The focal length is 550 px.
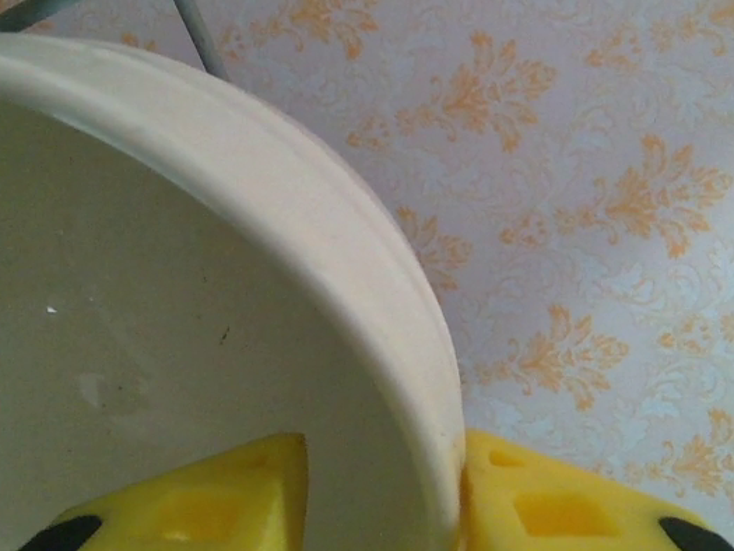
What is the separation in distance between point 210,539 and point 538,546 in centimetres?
4.2

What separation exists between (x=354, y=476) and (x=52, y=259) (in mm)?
77

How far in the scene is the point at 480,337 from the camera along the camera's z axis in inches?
11.82

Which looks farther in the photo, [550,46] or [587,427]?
[587,427]

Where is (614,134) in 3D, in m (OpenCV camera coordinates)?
(0.118, -0.067, 0.255)

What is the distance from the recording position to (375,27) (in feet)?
0.89

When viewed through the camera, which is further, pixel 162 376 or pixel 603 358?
pixel 603 358

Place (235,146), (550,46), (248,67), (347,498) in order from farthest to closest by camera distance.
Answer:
(248,67) > (550,46) > (347,498) > (235,146)

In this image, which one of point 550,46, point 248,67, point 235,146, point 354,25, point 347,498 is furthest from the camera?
point 248,67

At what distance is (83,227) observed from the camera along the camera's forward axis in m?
0.11

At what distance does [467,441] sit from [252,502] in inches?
1.36

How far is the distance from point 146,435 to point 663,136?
0.25m

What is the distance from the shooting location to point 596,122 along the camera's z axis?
0.837ft

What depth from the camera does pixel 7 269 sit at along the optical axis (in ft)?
0.37

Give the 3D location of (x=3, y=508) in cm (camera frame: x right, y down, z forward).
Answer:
(-7.9, 5.1, 12.2)

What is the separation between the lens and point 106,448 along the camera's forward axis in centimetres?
12.9

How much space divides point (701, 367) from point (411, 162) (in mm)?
179

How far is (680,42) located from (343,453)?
0.779ft

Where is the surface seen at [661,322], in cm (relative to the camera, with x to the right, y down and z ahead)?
(14.8, 2.3, 27.2)

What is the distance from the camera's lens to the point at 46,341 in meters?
0.12

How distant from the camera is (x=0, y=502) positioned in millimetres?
122

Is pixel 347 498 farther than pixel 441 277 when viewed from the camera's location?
No

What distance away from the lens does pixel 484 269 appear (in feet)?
0.95
